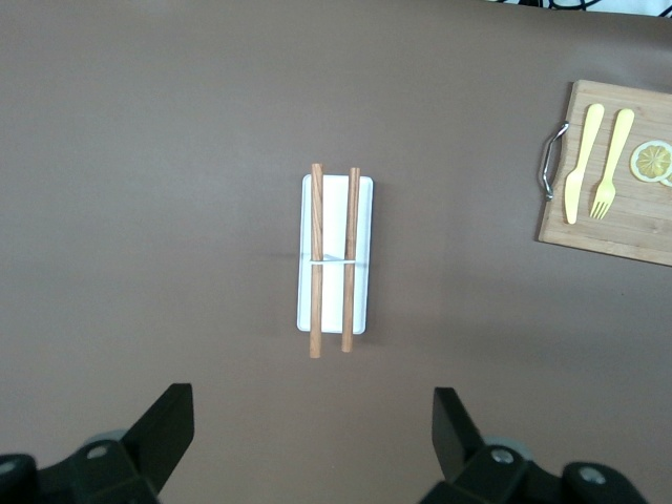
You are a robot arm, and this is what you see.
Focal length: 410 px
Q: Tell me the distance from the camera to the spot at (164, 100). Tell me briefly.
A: 62.3 cm, roughly.
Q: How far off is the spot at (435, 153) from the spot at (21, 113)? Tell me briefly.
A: ~64.7 cm
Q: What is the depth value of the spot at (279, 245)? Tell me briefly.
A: Approximately 63.3 cm.
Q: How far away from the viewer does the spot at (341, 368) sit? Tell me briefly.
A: 64.4 cm, roughly.
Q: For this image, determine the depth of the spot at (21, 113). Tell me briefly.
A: About 63.3 cm.
